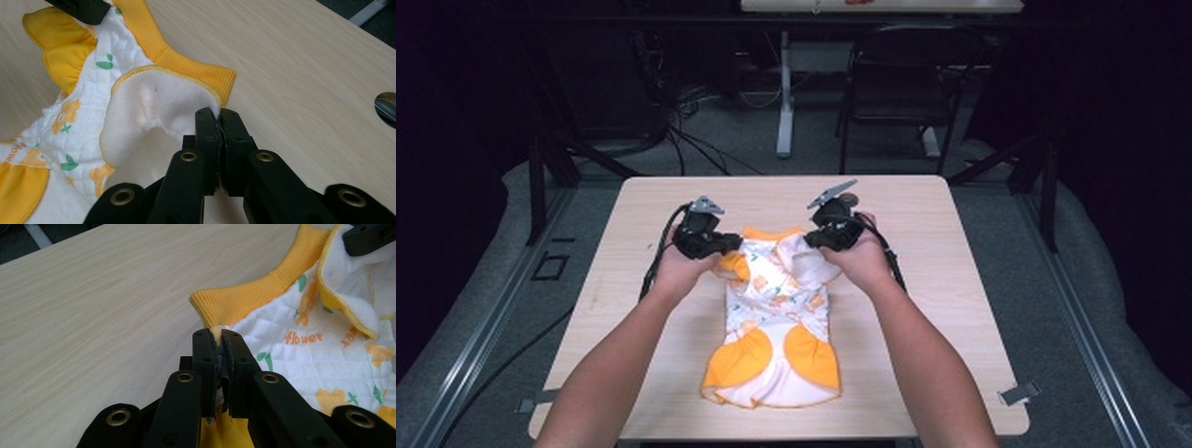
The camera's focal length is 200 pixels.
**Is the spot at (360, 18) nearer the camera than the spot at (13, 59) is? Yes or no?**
No

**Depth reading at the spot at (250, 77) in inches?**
Around 9.8 inches

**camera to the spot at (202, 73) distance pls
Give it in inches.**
Around 3.9 inches

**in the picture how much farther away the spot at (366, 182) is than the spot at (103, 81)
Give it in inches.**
Around 2.0 inches

